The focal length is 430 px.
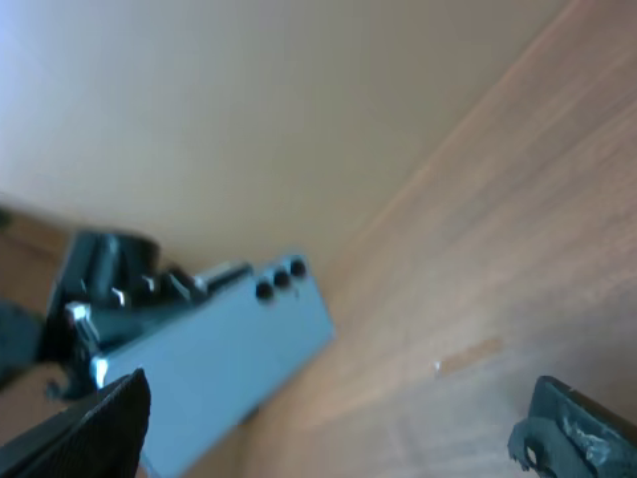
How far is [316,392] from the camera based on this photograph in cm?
68.6

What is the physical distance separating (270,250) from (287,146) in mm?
303

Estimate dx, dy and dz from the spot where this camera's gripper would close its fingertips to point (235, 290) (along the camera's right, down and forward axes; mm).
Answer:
(-52, -5, 155)

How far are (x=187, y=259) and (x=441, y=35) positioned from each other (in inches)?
30.42

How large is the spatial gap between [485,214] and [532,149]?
0.078m

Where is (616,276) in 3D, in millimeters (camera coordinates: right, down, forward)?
(186, 24, 257)

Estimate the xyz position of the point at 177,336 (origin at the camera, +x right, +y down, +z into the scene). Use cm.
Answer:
(-7.4, 5.2, 23.1)

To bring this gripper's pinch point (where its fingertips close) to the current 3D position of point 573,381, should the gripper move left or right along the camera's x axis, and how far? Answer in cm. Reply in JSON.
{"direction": "right", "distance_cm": 15.2}

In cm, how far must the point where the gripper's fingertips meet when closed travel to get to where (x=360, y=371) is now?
49.3

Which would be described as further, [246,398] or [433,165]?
[433,165]

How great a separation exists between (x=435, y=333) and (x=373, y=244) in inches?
12.93

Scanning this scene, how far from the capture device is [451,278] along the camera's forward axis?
0.448 m

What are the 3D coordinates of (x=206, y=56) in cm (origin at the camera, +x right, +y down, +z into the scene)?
(-16.4, -26.8, 63.8)

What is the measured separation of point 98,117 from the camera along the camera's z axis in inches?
30.74

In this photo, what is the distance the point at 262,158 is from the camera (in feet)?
2.523

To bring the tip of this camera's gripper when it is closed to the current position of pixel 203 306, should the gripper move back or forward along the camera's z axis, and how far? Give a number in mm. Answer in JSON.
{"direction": "forward", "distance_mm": 146}

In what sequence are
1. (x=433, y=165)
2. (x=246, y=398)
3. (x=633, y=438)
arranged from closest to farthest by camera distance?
(x=633, y=438) < (x=246, y=398) < (x=433, y=165)

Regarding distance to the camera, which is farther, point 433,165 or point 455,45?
point 433,165

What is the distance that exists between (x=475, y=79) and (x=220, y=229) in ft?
1.984

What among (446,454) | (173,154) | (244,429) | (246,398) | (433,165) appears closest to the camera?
(246,398)

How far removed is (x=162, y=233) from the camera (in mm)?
1008

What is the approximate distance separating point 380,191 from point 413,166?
8.5cm

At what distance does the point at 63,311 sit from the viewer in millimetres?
352

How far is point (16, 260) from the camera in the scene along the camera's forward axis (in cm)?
97.6

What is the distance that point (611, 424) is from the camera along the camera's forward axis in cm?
6.7

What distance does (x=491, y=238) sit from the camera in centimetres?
40.8
